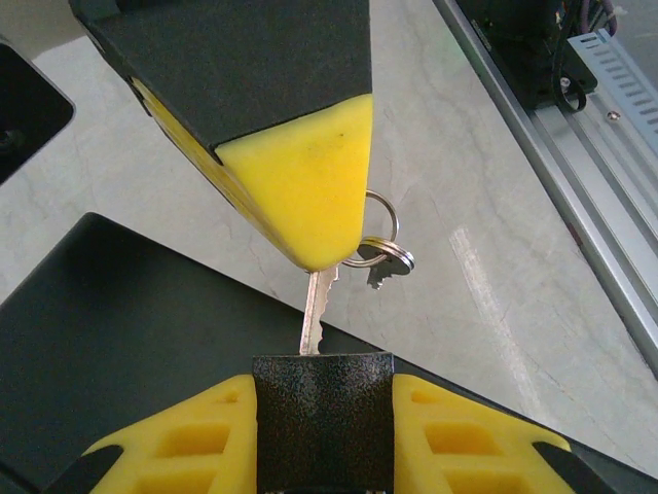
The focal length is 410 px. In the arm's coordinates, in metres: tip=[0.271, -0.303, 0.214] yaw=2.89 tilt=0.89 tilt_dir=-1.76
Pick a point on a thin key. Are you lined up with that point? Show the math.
Thin key: pixel (321, 280)
Spot straight below the gripper: (326, 401)
Gap right in the image ≈ -0.001 m
Gap up in the image ≈ 0.028 m
Image right, in the arm's axes = (cos(yaw), sin(yaw)) = (cos(2.89), sin(2.89)) = (-0.969, 0.249)
Image up, in the arm's axes = (-sin(yaw), cos(yaw)) = (-0.249, -0.969)
Move = gap right × image right + gap up × image up = -0.001 × (-0.969, 0.249) + 0.028 × (-0.249, -0.969) = (-0.006, -0.027) m
Goal = tip + move = (0.271, -0.303) + (-0.006, -0.027) = (0.265, -0.330) m
Distance to move = √((-0.006)² + (-0.027)²) = 0.028 m
Lined up (within 0.02 m)? 0.028 ≥ 0.02, so no
